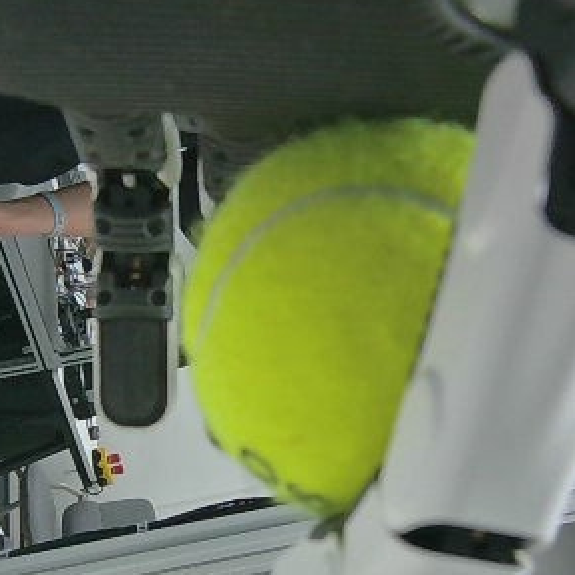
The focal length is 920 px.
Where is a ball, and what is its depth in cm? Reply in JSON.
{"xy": [337, 299], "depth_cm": 12.9}
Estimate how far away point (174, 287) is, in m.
0.206
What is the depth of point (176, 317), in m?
0.207
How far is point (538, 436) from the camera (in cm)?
10.7
